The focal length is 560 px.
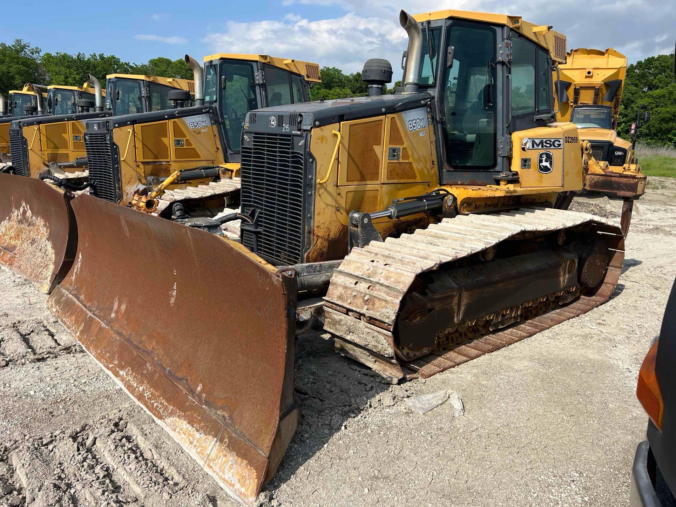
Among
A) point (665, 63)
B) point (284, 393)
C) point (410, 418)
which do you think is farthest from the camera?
point (665, 63)

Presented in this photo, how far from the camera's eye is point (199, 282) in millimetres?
3622

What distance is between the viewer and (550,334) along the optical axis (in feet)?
17.3

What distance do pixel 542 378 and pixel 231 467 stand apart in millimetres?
2470

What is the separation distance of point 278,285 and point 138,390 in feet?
4.94

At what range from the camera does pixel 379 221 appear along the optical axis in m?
4.88

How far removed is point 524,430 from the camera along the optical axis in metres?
3.53

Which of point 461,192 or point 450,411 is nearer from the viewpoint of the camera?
point 450,411

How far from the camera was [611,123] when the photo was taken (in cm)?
1537

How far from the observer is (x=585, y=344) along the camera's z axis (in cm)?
502

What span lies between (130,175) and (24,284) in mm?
3489

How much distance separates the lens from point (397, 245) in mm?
4406

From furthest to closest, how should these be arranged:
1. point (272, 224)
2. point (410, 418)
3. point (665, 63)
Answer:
point (665, 63) → point (272, 224) → point (410, 418)

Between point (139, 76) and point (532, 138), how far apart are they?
9869 millimetres

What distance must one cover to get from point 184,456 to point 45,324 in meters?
2.82

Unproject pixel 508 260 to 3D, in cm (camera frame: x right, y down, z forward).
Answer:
(161, 7, 531)

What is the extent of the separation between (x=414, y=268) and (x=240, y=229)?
6.68ft

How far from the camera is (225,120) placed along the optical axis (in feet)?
30.9

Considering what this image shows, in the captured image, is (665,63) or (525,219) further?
(665,63)

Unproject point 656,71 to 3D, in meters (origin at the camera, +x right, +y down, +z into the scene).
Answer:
(24.16, -13.79, 42.49)

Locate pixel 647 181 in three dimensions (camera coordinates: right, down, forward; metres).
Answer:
(10.57, -2.45, 19.14)

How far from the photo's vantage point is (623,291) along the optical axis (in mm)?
6826

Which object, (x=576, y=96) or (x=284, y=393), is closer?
(x=284, y=393)
